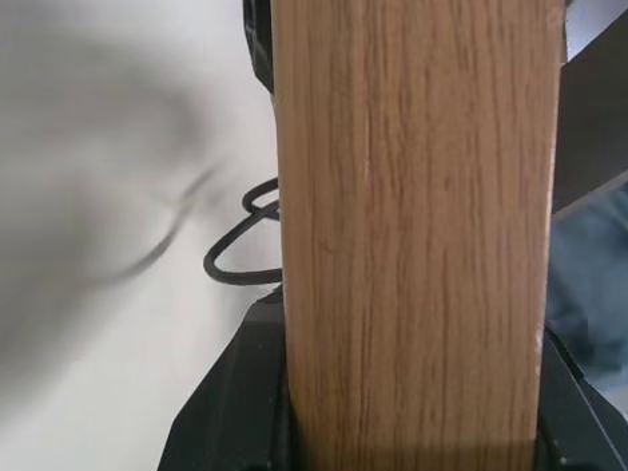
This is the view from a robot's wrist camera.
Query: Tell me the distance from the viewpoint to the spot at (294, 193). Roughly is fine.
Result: It's about 6 cm away.
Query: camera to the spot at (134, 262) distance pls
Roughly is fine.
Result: It's 25 cm away.
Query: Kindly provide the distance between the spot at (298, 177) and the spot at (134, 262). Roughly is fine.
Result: Around 21 cm.
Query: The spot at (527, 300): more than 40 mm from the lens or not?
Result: yes
